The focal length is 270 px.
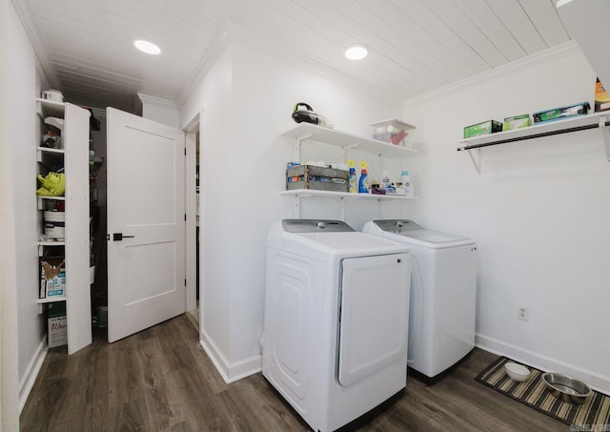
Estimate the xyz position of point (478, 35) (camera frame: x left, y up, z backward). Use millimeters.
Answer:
(-1173, 1215, -1798)

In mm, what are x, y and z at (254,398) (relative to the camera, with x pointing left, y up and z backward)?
(313, -1140, -1669)

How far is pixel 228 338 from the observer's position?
6.12 feet

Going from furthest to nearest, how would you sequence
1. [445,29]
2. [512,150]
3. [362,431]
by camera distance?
1. [512,150]
2. [445,29]
3. [362,431]

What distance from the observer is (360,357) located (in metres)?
1.42

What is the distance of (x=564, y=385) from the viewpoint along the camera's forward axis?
1.80 metres

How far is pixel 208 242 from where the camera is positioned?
7.32ft

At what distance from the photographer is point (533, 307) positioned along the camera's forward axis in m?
2.05

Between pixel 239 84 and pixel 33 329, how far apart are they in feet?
7.46

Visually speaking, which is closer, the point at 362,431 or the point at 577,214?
the point at 362,431

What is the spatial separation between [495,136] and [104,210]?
3972 mm

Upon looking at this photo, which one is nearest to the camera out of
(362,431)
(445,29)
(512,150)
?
(362,431)

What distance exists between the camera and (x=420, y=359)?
1.84 m

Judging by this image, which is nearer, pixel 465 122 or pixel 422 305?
pixel 422 305

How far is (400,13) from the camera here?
159cm

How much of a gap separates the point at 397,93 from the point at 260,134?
1649 mm

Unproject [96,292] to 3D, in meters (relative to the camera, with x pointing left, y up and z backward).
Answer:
(2.23, -0.82, -2.86)

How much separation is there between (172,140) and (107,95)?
91 centimetres

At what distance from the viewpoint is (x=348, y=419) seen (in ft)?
4.64

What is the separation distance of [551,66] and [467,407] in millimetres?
2451

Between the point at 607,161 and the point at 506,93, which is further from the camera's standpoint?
the point at 506,93

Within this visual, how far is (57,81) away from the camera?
2.53m

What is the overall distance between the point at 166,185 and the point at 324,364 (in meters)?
2.30
